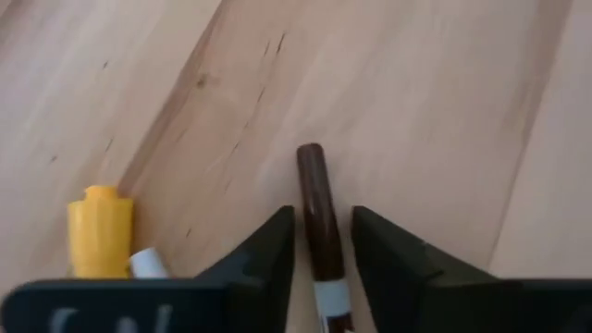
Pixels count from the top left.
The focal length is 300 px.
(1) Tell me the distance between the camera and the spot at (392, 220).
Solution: 4.3 inches.
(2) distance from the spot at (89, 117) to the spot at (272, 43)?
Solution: 3.0 inches.
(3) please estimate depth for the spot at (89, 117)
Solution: 4.4 inches.
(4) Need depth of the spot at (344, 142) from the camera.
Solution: 4.5 inches.
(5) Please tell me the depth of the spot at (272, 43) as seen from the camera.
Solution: 4.7 inches.
